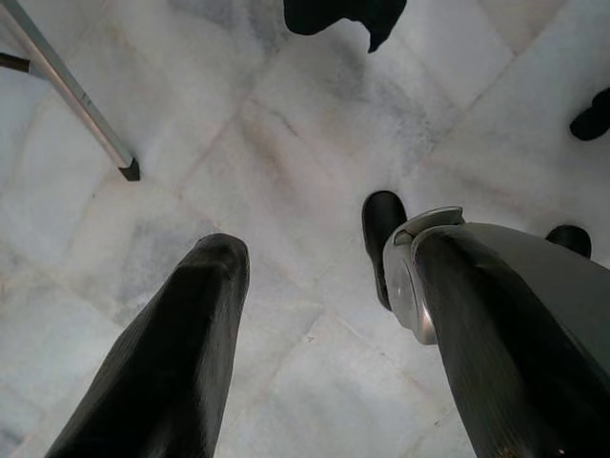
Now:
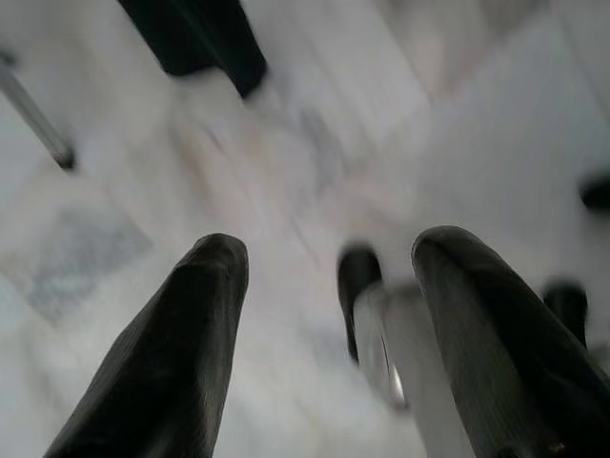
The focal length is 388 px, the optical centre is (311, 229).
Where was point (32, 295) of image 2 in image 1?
[118, 314]
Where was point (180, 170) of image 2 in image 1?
[257, 163]
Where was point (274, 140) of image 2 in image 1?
[354, 119]
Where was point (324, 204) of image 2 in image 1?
[414, 179]
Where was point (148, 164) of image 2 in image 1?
[220, 162]
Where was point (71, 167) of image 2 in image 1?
[137, 176]
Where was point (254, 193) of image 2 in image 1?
[340, 177]
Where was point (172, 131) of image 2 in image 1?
[241, 123]
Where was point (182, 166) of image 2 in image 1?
[258, 159]
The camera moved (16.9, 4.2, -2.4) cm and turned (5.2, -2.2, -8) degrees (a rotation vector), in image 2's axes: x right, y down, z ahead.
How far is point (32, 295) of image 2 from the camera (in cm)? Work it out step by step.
Match in image 1: (118, 314)
Lens distortion: small
With the camera's turn undone = (118, 314) rotated by (-5.2, 2.2, 8) degrees = (120, 323)
Parallax in x = 120 - 32 = 88 px
Pixels from centre = 120 - 311 = -191 px
Depth = (focal length * move right - pixels from centre * move ahead) / parallax = (388 * 16.9 - (-191) * (-2.4)) / 88 = (6557.2 - 458.4) / 88 = 6098.8 / 88 = 69.3 cm
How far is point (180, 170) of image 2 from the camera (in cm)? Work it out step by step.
Match in image 1: (257, 163)
Lens distortion: small
With the camera's turn undone = (257, 163) rotated by (-5.2, 2.2, 8) degrees = (280, 193)
Parallax in x = 280 - 180 = 100 px
Pixels from centre = 280 - 311 = -31 px
Depth = (focal length * move right - pixels from centre * move ahead) / parallax = (388 * 16.9 - (-31) * (-2.4)) / 100 = (6557.2 - 74.4) / 100 = 6482.8 / 100 = 64.8 cm
